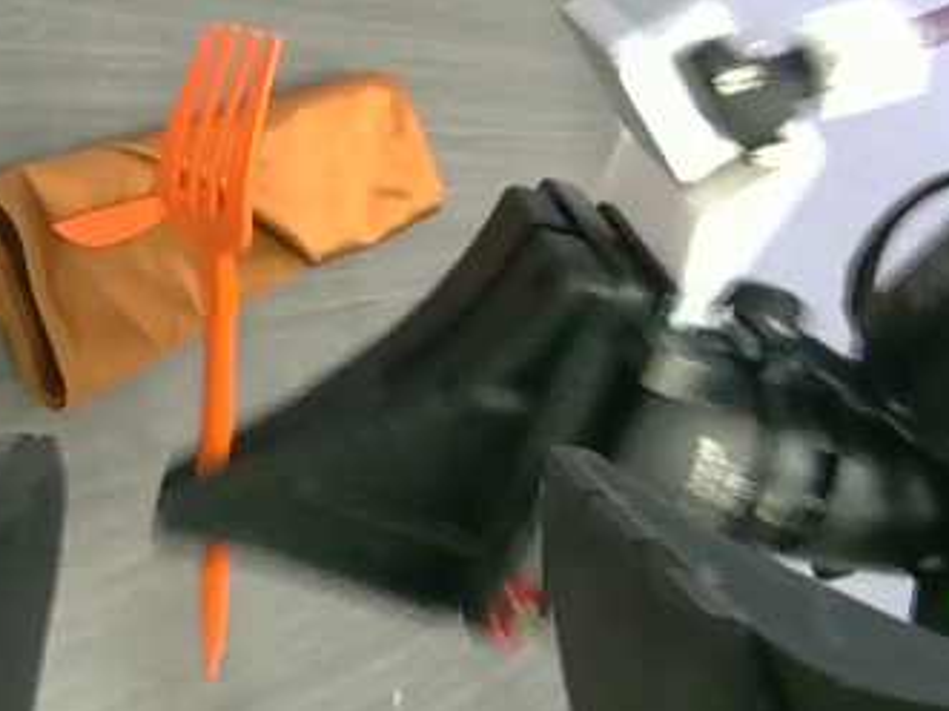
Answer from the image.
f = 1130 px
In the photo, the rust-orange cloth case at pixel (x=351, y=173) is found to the right of the gripper.
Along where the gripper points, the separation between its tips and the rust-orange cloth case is 31.8cm.
